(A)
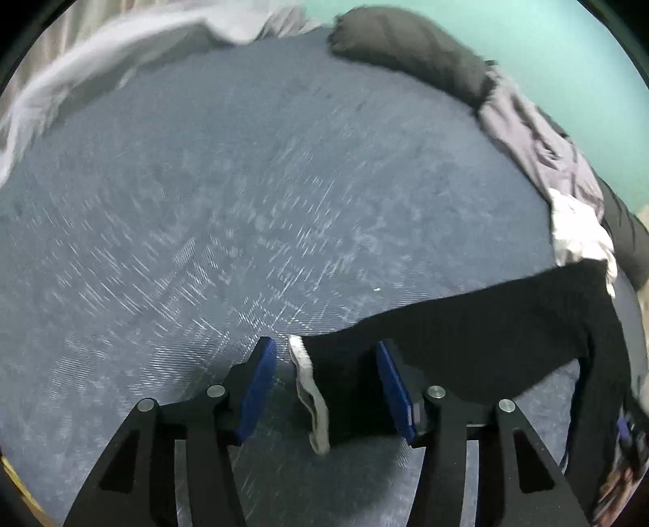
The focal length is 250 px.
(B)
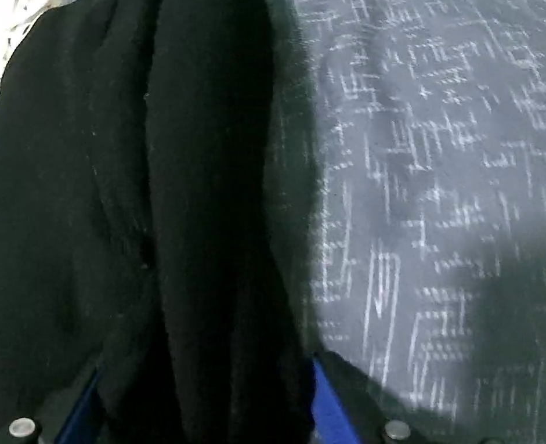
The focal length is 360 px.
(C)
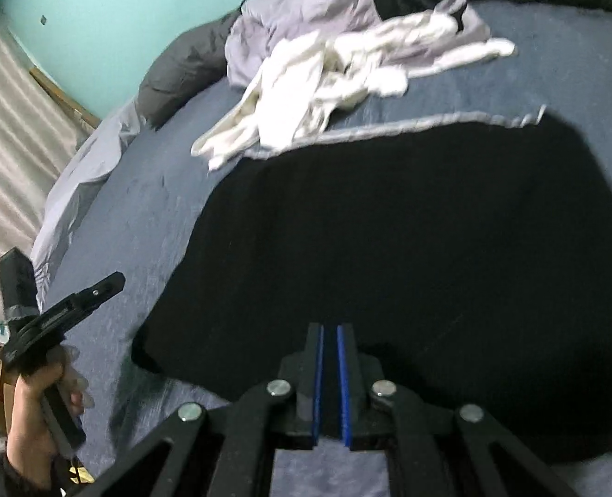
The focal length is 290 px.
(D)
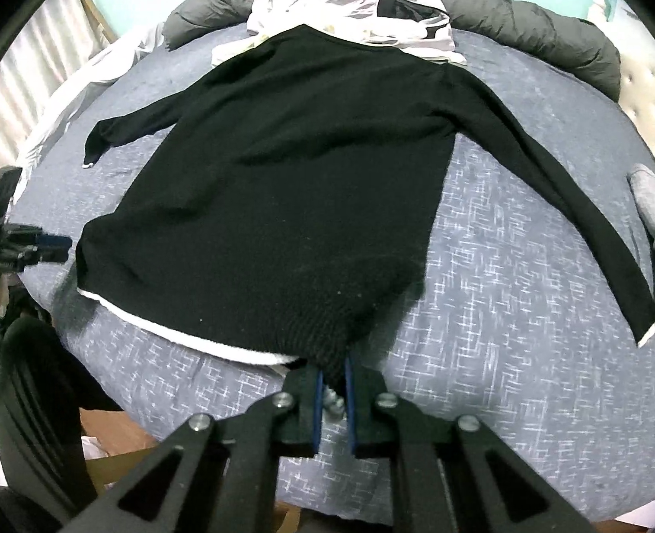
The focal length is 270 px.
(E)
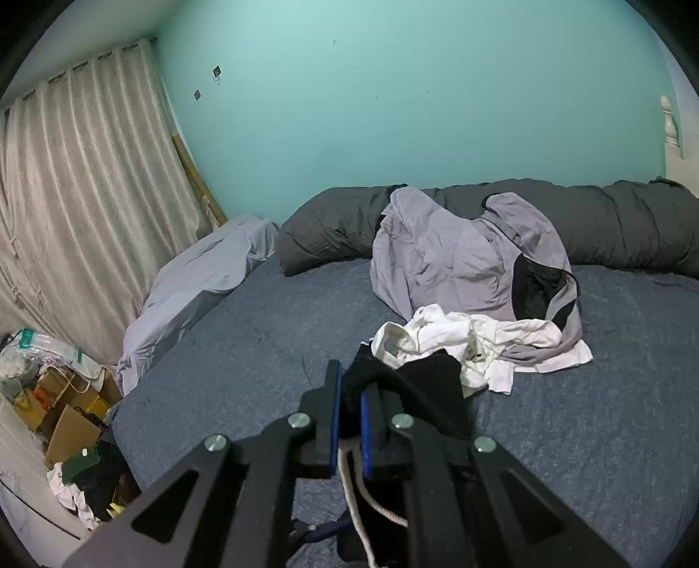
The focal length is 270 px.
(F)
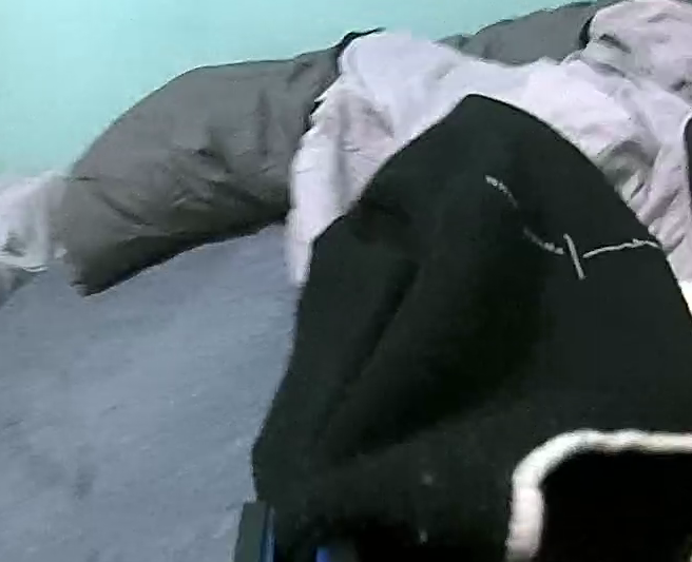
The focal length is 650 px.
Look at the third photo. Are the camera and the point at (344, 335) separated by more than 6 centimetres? Yes.
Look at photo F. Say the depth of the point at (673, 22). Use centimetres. 61.0 centimetres.
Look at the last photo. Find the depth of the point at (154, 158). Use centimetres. 89.5 centimetres.
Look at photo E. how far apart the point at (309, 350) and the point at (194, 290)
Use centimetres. 69.3 centimetres.
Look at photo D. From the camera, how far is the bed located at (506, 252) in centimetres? 21.2 centimetres.
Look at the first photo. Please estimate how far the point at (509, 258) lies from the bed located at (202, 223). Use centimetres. 31.4 centimetres.
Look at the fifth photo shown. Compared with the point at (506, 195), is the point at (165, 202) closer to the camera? No.
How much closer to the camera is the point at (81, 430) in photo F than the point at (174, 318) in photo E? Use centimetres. 33.9 centimetres.
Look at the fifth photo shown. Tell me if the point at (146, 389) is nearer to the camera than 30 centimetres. No.
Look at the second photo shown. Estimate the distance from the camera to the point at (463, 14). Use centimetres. 11.6 centimetres.
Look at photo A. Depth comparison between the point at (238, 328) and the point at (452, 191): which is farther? The point at (452, 191).
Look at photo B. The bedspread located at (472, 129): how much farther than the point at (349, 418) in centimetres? 3.1 centimetres.
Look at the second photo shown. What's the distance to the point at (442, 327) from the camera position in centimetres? 9.3 centimetres.
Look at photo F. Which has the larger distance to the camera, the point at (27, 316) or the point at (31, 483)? The point at (27, 316).
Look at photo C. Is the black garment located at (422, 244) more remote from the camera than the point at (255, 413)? Yes.
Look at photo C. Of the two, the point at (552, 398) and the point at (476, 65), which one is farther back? The point at (476, 65).
